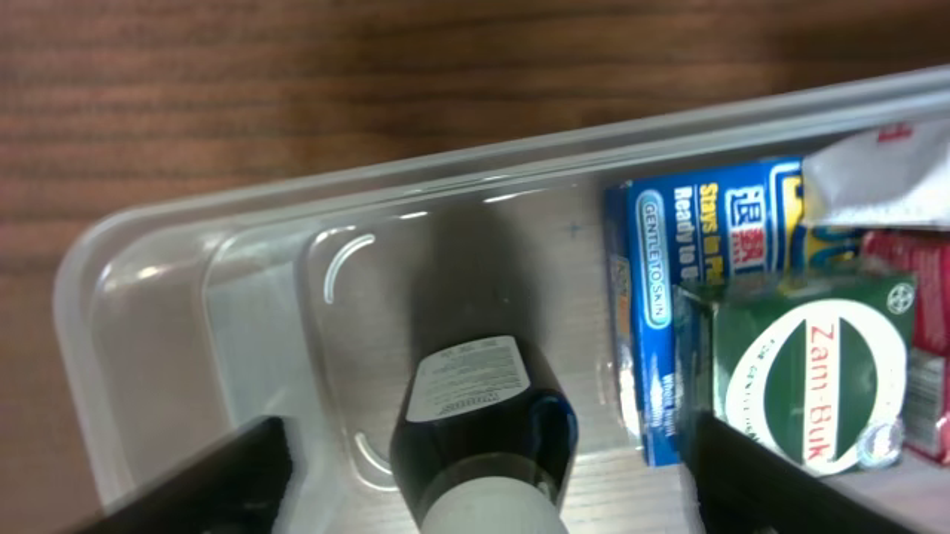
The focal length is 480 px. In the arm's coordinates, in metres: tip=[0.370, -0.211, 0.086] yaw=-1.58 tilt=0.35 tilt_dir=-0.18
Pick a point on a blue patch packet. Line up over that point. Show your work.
Blue patch packet: pixel (704, 224)
Spot straight below the gripper: (469, 390)
Offset right in the image ≈ 0.077 m
Offset up in the image ≈ 0.042 m
Image right, in the arm's axes = (cos(yaw), sin(yaw)) = (cos(-1.58), sin(-1.58)) = (-0.009, -1.000)
Image up, in the arm's axes = (-sin(yaw), cos(yaw)) = (1.000, -0.009)
Move = offset right × image right + offset up × image up = 0.077 × (-0.009, -1.000) + 0.042 × (1.000, -0.009) = (0.041, -0.077) m
Goal = tip + move = (0.370, -0.211) + (0.041, -0.077) = (0.411, -0.288) m
Length of the move = √(0.041² + (-0.077)²) = 0.087 m
Lined up before moving (within 0.02 m)? 0.087 ≥ 0.02, so no
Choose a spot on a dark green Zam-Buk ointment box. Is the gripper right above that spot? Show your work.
Dark green Zam-Buk ointment box: pixel (793, 340)
Spot straight below the gripper: (469, 390)
Offset right in the image ≈ 0.091 m
Offset up in the image ≈ 0.010 m
Image right, in the arm's axes = (cos(yaw), sin(yaw)) = (cos(-1.58), sin(-1.58)) = (-0.009, -1.000)
Image up, in the arm's axes = (-sin(yaw), cos(yaw)) = (1.000, -0.009)
Move = offset right × image right + offset up × image up = 0.091 × (-0.009, -1.000) + 0.010 × (1.000, -0.009) = (0.009, -0.091) m
Goal = tip + move = (0.370, -0.211) + (0.009, -0.091) = (0.379, -0.302) m
Length of the move = √(0.009² + (-0.091)²) = 0.091 m
Lined up (within 0.02 m)? 0.091 ≥ 0.02, so no
